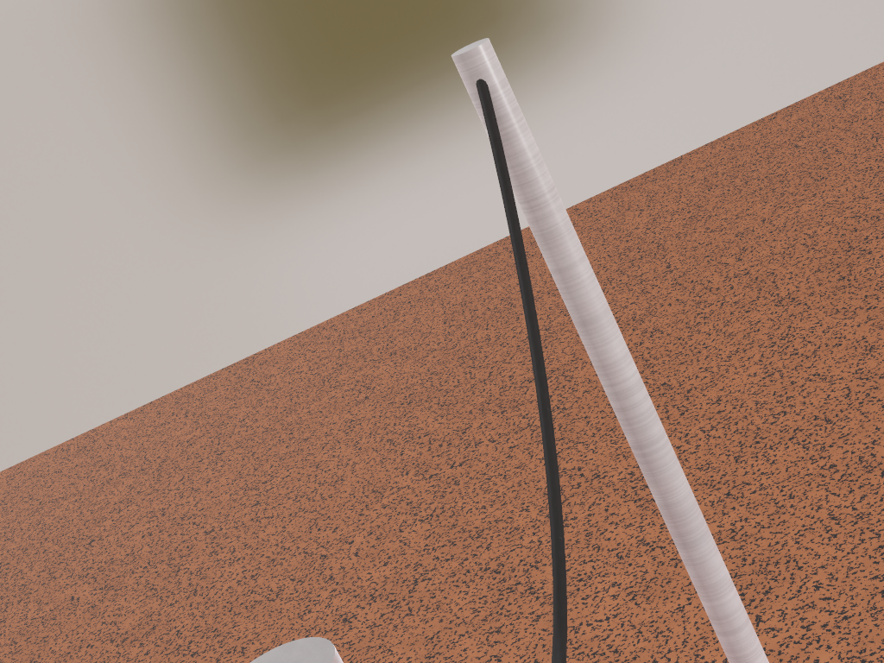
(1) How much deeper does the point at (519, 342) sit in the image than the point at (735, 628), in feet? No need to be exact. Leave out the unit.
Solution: 11
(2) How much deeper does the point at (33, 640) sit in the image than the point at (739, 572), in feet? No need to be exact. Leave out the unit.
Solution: 4
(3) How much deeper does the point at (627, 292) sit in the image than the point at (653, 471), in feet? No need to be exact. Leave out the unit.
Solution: 11
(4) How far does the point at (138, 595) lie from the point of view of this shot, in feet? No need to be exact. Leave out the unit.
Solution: 12
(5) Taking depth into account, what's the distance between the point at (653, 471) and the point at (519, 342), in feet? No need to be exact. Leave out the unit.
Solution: 11
